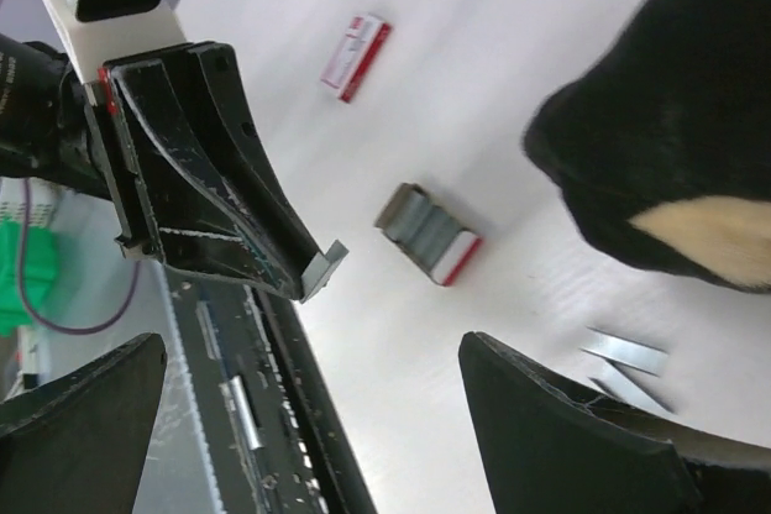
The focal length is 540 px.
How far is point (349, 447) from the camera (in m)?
0.387
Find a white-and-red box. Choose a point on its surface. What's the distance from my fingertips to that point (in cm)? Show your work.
Where the fingertips would meet: pixel (310, 342), depth ≈ 15.0 cm
White-and-red box: pixel (367, 32), depth ≈ 42.5 cm
Ahead = object depth − fingertip depth = 42.5 − 15.0 = 27.5 cm
Right of the fingertips ≈ 4.3 cm
Down from the fingertips ≈ -21.6 cm
Total distance = √(ahead² + right² + down²) = √(27.5² + 4.3² + (-21.6)²) = 35.2 cm
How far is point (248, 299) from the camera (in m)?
0.494
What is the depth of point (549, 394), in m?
0.096
